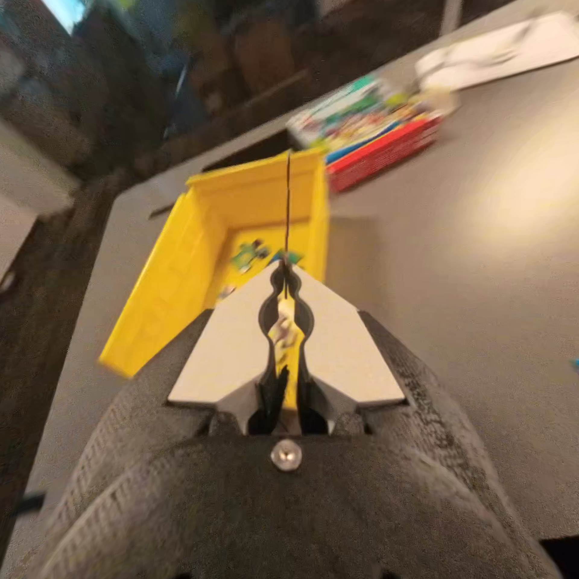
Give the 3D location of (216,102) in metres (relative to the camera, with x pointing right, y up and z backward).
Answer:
(-0.763, 1.942, -2.525)

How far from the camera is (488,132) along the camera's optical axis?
0.361 m

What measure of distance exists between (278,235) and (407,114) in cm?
27.4

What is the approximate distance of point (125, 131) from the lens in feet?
9.914

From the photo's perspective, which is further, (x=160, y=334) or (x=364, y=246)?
(x=364, y=246)

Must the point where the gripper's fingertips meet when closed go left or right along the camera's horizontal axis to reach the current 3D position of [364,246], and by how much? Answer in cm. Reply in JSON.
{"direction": "right", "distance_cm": 10.3}

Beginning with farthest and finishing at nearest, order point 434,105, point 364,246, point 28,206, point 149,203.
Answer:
point 28,206, point 149,203, point 434,105, point 364,246

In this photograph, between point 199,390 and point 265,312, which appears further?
point 265,312

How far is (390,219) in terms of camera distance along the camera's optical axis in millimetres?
342

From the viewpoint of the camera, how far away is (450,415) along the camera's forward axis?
0.061 meters

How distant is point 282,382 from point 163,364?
8.40 inches

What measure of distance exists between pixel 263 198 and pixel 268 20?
111.96 inches

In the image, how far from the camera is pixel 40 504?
30.2cm

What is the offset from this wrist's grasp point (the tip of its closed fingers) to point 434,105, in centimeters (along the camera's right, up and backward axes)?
(25.3, 30.7, -27.3)

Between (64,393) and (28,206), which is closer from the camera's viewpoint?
(64,393)

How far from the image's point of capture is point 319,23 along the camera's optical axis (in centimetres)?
285.9

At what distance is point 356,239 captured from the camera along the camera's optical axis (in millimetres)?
343

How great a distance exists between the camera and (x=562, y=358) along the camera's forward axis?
212 mm

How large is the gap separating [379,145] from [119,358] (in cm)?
44.2

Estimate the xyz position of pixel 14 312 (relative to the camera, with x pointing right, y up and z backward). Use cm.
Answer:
(-216.0, -18.3, -190.7)

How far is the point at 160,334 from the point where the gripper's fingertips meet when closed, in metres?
0.234

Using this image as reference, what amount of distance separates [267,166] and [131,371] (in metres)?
0.301

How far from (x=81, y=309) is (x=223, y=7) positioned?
4.134 m

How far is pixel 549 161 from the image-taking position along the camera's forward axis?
12.02 inches

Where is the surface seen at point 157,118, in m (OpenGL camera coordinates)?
(-1.635, 2.113, -3.010)

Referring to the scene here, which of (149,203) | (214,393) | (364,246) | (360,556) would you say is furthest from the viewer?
(149,203)

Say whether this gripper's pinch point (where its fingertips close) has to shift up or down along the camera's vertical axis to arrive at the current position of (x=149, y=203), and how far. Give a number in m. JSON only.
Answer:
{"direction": "up", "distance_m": 0.195}
